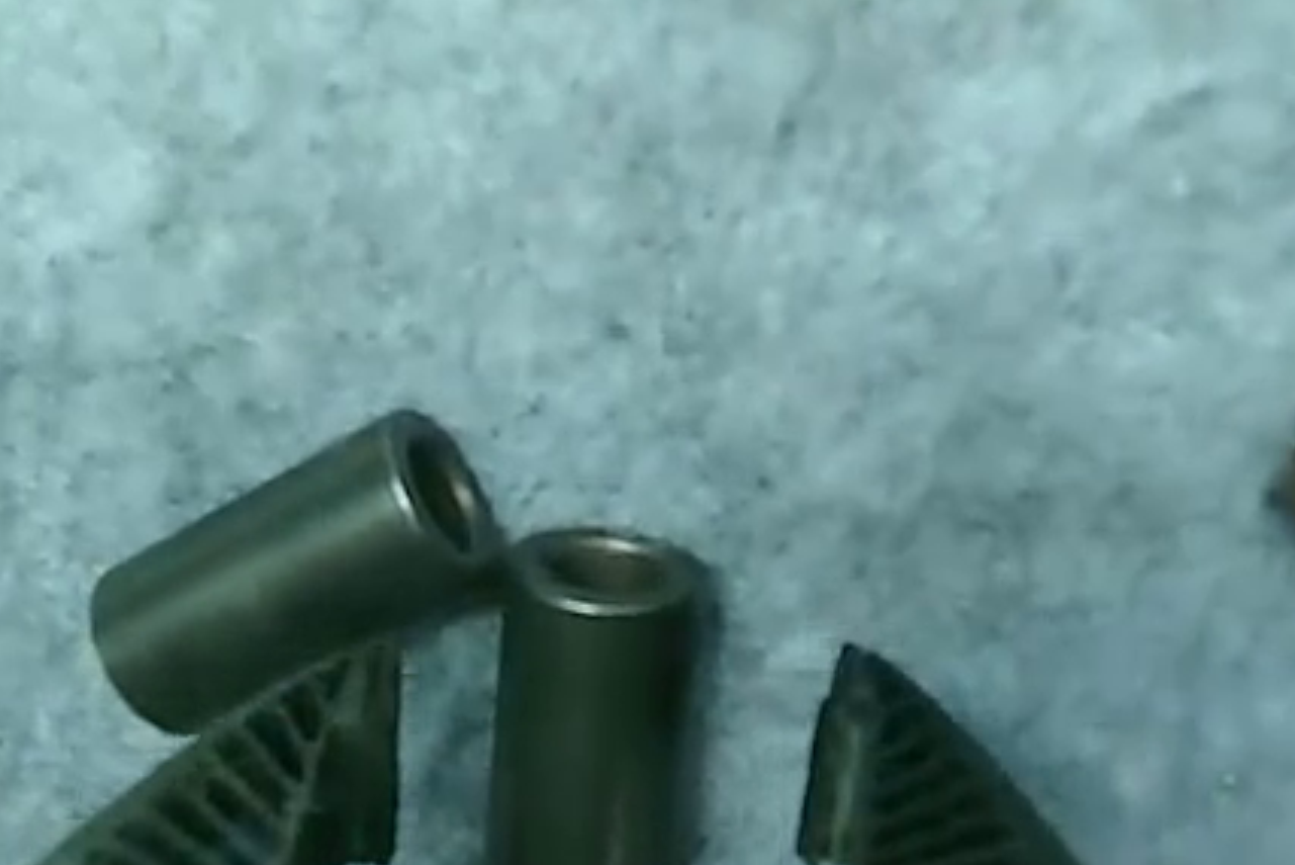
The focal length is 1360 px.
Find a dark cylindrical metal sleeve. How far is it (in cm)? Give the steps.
Position in the image: (368, 538)
Opposite edges: (106, 669), (478, 483)
Size in pixels = √((478 - 106)² + (669 - 483)²) = 416 px
Physical size ≈ 3.7 cm
Distance = focal length · physical size / size in pixels = 1360 · 3.7 / 416 = 12.1 cm
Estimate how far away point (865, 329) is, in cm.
11.7
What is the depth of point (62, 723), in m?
0.145
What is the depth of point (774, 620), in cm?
12.6
